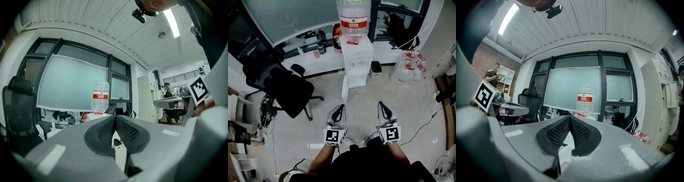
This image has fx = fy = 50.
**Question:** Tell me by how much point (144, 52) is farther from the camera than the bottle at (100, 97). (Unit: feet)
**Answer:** 3

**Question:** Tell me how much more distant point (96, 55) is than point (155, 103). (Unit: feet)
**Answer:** 4

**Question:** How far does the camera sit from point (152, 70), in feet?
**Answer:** 8

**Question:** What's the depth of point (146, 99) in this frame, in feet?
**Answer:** 5

